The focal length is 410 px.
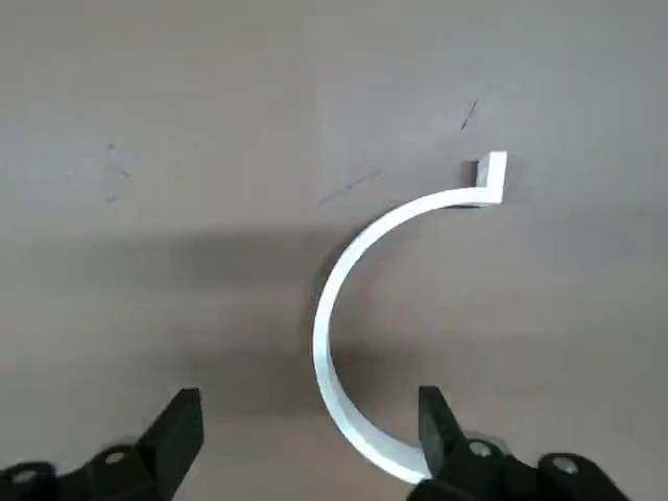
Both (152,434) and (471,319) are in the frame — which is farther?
(471,319)

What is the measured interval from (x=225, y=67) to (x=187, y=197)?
71mm

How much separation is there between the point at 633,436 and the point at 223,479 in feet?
0.766

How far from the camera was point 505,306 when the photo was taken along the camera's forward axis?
0.704ft

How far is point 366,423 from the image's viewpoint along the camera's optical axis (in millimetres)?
225

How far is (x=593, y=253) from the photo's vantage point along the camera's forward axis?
0.208 metres

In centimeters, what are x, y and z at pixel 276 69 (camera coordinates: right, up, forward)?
(-3.0, 9.4, 20.6)

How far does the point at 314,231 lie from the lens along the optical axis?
0.708 ft

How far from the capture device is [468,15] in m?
0.197

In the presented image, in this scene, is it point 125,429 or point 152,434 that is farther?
point 125,429

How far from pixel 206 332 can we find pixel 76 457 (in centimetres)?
11.7

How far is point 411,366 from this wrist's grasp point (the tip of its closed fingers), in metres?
0.084

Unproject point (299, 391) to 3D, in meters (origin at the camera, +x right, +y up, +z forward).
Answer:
(-0.021, -0.079, 0.229)

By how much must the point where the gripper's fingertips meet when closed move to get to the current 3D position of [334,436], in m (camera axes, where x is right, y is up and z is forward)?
(0.008, -0.051, 0.076)

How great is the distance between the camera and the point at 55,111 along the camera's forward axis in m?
0.216

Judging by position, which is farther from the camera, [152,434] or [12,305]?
[12,305]

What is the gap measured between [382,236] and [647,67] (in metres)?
0.152

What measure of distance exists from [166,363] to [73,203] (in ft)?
0.340

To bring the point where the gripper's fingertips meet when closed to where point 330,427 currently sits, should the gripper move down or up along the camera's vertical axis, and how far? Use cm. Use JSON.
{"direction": "down", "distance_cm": 4.6}

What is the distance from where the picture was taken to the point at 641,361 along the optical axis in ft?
0.703

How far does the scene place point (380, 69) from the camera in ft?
0.666

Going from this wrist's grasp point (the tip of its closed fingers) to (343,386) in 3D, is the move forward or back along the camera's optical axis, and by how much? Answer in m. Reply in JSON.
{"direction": "forward", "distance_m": 0.071}

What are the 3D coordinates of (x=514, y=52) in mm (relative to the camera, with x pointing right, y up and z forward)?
(88, 99, 198)

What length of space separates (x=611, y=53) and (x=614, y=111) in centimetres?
2.7

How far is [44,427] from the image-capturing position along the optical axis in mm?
242
